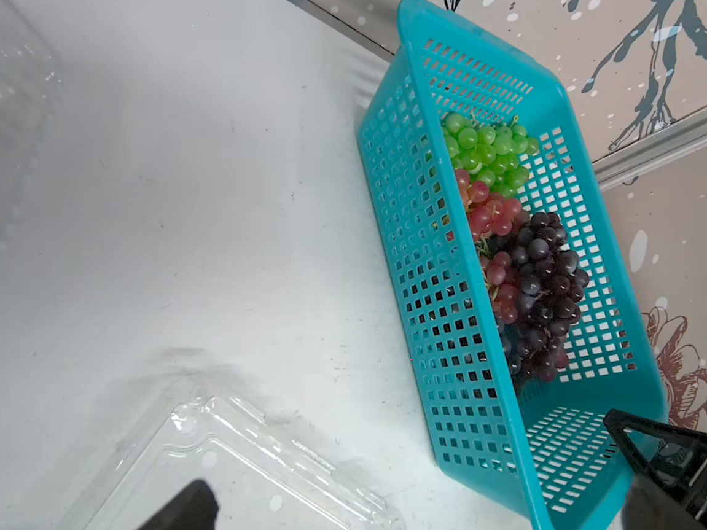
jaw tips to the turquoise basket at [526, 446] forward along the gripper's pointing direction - 11.1cm
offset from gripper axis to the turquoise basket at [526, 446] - right 6.6cm and down 11.4cm
